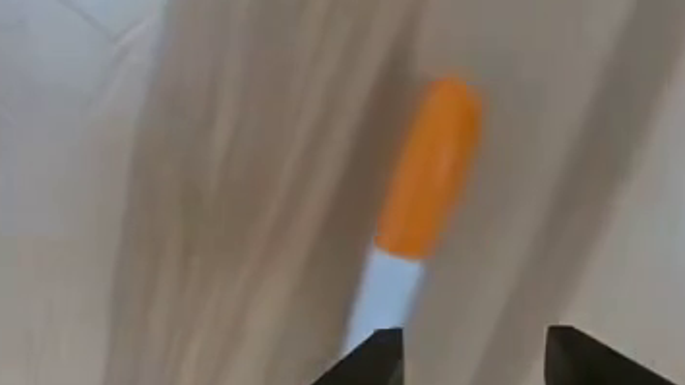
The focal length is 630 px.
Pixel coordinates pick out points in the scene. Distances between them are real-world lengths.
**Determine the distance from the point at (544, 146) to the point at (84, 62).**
9.4 centimetres

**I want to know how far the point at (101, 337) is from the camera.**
13.8 centimetres

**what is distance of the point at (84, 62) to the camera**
12.7 centimetres

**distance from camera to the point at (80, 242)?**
13.4 centimetres

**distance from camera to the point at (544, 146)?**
13.6 centimetres

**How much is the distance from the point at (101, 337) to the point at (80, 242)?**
2.1 centimetres

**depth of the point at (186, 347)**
14.0 centimetres

